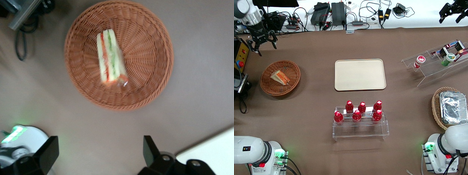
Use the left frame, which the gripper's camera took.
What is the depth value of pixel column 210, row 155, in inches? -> Somewhere near 19.5 in.
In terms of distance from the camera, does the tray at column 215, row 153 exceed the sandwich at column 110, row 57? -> yes
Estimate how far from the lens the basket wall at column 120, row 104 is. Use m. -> Maybe 0.444 m.
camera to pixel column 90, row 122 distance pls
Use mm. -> The depth is 544 mm.
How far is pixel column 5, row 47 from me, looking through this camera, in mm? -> Roughly 495 mm from the viewpoint.
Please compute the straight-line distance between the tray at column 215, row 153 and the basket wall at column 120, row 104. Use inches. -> I get 14.7 in.
